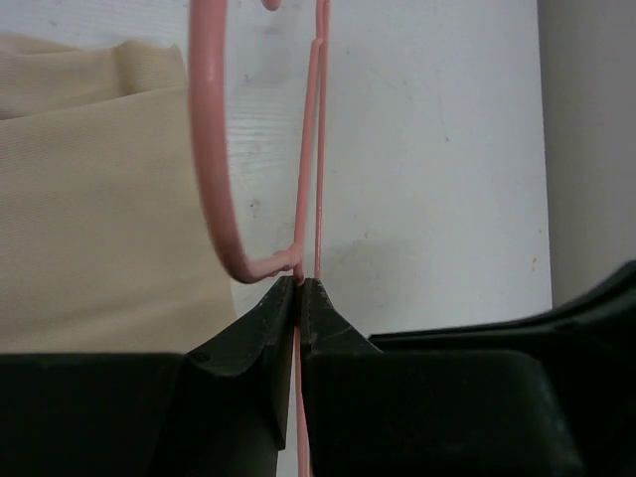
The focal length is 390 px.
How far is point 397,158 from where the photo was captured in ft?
1.023

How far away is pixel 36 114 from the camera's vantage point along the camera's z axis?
18.0 cm

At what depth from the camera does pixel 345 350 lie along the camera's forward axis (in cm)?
8.0

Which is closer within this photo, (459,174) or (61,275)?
(61,275)

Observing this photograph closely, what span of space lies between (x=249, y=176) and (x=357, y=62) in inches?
4.90

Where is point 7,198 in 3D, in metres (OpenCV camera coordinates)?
(-0.142, -0.021, 0.175)

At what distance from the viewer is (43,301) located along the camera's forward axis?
0.601 ft

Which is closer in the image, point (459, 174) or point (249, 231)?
point (249, 231)

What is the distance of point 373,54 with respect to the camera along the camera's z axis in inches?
11.57

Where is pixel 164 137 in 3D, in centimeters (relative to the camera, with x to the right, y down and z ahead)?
(-8.6, -5.8, 21.2)

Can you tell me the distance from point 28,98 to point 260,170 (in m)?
0.120

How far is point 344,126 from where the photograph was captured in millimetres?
281

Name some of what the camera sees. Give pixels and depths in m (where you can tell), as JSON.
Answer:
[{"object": "trousers", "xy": [89, 198], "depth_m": 0.193}, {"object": "hook", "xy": [207, 149]}]

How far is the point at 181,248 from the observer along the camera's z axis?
0.719 feet

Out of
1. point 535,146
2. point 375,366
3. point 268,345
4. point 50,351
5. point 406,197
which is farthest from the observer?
point 535,146

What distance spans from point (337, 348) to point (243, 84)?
20.2 cm

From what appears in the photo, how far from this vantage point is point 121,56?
0.652 ft

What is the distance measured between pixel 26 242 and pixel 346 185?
0.631ft
